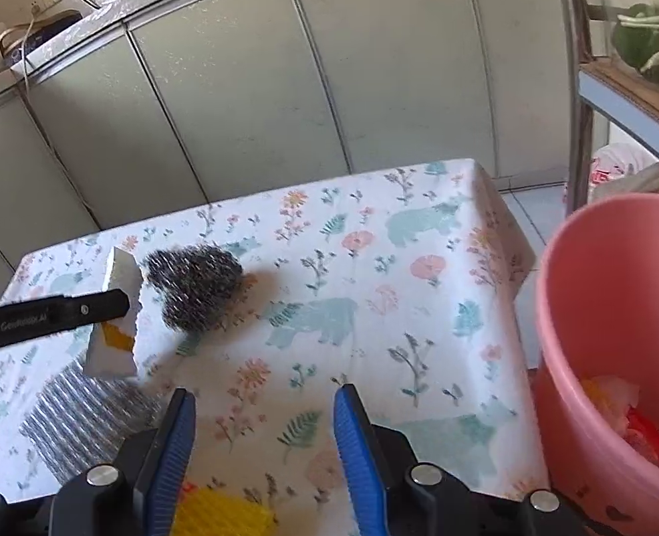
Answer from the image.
which of the point at [366, 332] and the point at [556, 397] does the camera see from farther away
the point at [366, 332]
Which is further off, the point at [214, 460] or the point at [142, 143]?
the point at [142, 143]
Of the two, the point at [223, 446] and the point at [329, 35], which is closest to the camera?
the point at [223, 446]
